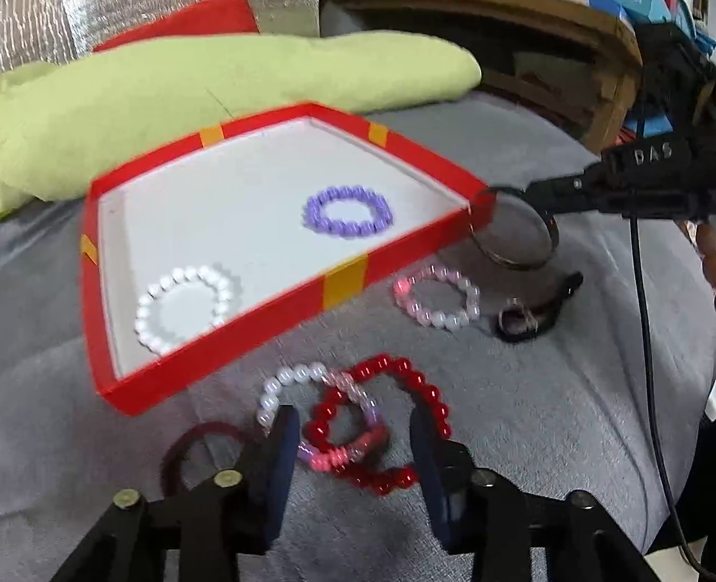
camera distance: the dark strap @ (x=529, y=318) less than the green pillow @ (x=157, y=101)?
Yes

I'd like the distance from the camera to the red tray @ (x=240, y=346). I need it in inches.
About 6.2 inches

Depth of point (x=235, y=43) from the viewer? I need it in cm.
About 31.3 centimetres

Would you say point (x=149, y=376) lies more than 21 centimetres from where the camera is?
No

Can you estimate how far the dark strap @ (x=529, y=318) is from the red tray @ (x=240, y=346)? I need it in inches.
About 6.3 inches

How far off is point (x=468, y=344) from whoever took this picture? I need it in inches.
About 6.7 inches

